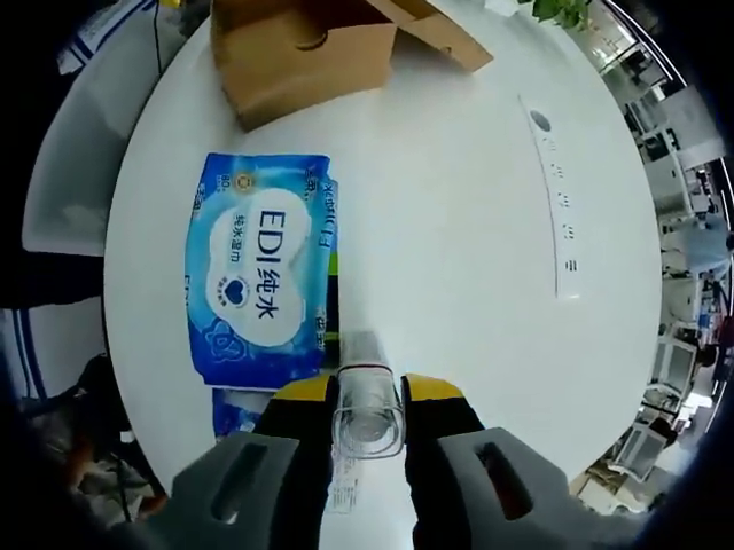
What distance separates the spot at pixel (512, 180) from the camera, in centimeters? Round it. Its depth is about 22 cm.
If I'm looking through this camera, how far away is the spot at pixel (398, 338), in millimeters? Around 198 mm.
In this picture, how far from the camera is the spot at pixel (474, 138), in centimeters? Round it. 22 cm, roughly.
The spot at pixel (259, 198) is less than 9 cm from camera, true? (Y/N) N.
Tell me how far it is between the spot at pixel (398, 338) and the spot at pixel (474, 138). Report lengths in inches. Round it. roughly 9 in
